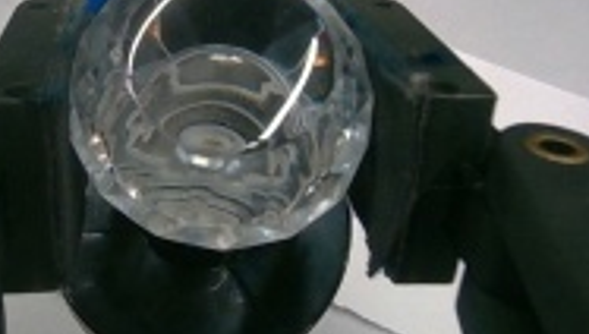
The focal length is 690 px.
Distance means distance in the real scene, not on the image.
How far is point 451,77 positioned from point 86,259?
0.191 ft

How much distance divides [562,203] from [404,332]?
141 millimetres

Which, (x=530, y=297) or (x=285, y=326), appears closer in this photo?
(x=530, y=297)

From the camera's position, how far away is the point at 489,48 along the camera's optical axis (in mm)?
260

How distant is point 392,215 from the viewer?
0.301 ft

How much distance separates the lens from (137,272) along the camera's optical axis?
0.337 ft

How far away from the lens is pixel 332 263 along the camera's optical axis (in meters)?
0.111

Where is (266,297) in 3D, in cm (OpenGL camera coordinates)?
(-0.5, -1.9, -10.6)

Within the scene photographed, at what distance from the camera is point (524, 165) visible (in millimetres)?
79

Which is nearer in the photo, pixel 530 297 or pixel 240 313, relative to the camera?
pixel 530 297

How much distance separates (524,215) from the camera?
0.074 meters

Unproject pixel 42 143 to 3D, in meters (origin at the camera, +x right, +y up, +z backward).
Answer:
(-0.029, 0.003, -0.076)

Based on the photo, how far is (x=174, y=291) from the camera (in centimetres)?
10.3

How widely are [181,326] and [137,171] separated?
0.029 metres

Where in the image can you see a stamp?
(218, 102)

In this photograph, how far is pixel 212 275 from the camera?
4.11 inches

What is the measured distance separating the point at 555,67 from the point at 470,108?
0.630ft
